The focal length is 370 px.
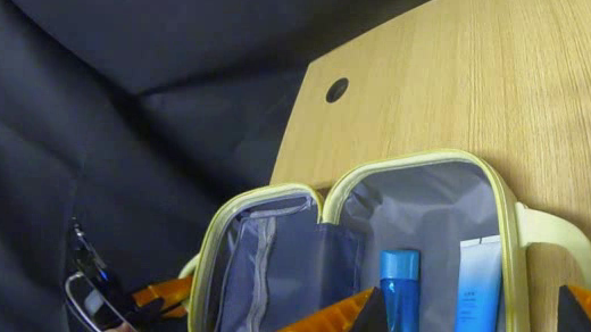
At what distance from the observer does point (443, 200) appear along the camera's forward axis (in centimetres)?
32.6

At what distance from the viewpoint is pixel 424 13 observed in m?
0.54

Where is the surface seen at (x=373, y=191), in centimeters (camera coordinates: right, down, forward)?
(8.5, 3.2, 39.4)

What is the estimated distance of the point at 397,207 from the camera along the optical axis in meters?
0.38

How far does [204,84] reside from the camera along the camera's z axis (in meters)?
0.81

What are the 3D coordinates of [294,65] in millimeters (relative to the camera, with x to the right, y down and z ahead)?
(-11, -229, 734)

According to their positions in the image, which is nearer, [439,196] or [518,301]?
[518,301]

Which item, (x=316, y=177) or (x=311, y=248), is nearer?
(x=311, y=248)

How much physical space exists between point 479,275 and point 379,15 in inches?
19.72

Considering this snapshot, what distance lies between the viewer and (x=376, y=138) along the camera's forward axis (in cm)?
50.0

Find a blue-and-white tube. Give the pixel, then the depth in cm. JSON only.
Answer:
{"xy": [476, 291], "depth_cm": 24.1}

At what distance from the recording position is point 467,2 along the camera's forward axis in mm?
461

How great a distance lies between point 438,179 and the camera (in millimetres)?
320

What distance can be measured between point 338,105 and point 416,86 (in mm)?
170

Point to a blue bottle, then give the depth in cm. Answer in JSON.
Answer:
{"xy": [399, 291], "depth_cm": 30.7}

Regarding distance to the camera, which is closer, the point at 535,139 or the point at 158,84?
the point at 535,139

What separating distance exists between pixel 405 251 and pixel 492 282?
0.10 metres

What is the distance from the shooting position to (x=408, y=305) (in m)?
0.30

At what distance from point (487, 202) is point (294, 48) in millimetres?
525
